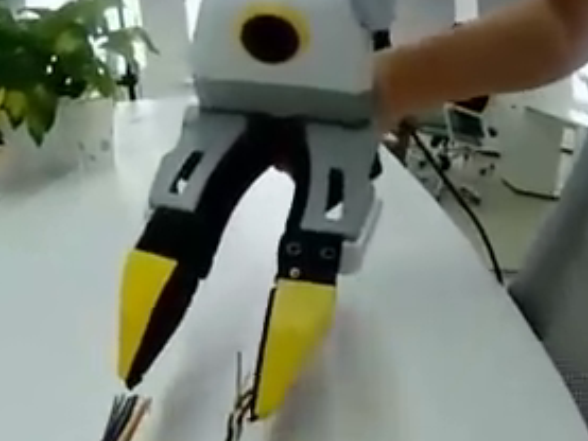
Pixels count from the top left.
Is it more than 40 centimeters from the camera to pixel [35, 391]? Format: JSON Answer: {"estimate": false}
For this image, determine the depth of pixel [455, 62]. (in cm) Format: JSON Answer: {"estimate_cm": 27.3}
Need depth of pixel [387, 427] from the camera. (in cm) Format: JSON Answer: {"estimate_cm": 19.0}
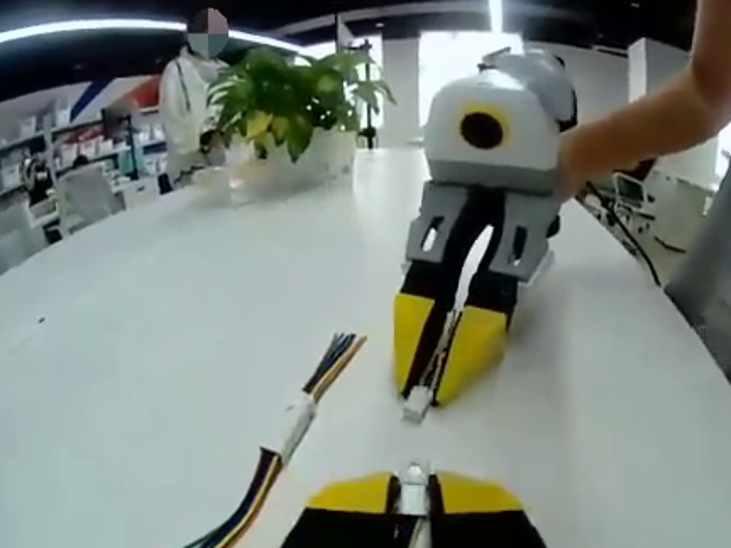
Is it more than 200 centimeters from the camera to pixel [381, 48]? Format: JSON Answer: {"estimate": true}
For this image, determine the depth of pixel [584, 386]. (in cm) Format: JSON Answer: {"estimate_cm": 15.0}
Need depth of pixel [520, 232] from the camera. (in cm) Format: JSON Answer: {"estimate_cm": 18.2}
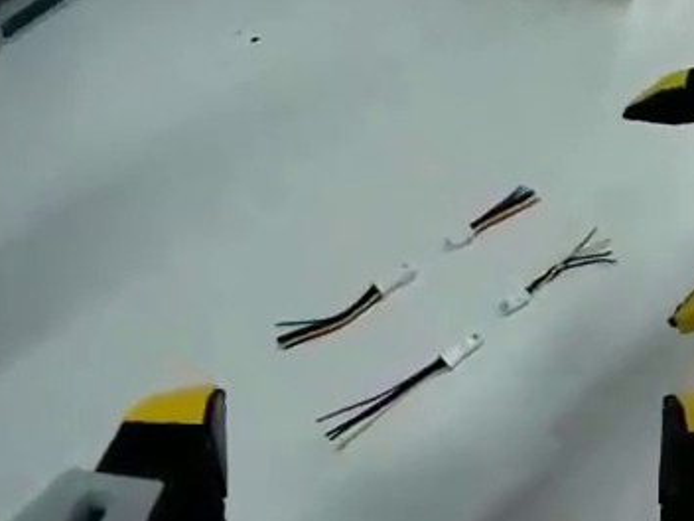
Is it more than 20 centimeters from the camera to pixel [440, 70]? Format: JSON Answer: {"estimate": true}
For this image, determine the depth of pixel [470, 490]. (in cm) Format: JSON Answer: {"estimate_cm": 18.4}
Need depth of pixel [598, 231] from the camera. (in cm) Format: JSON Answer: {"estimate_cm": 25.3}
